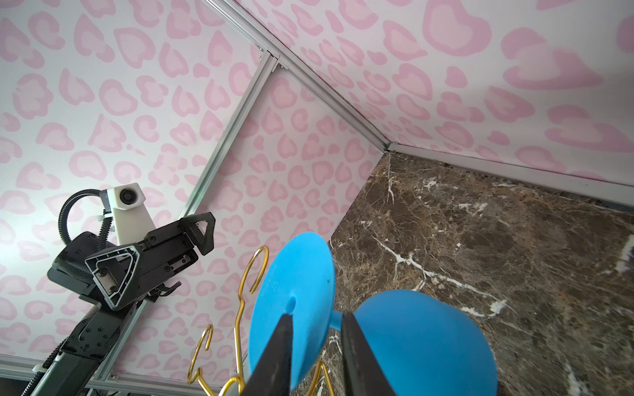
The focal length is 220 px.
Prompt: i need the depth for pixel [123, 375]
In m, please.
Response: 0.724 metres

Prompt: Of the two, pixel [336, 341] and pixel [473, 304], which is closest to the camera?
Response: pixel [473, 304]

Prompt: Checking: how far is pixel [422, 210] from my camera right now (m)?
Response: 0.457 metres

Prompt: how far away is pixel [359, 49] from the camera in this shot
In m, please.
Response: 0.364 metres

